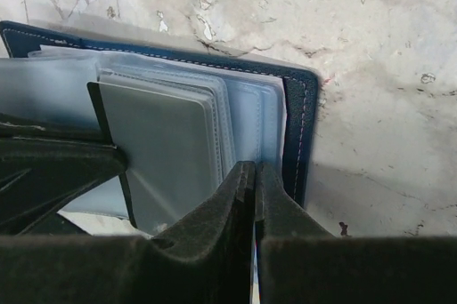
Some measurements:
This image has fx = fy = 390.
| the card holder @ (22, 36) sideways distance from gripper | 11.5 cm left |
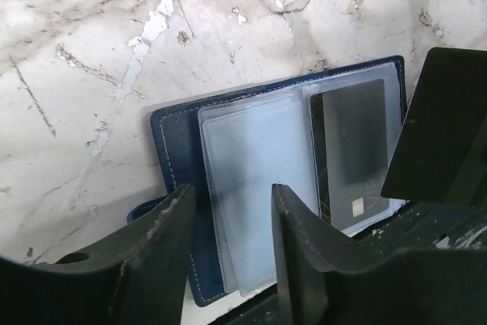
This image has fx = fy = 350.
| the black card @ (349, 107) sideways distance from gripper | 6.3 cm right |
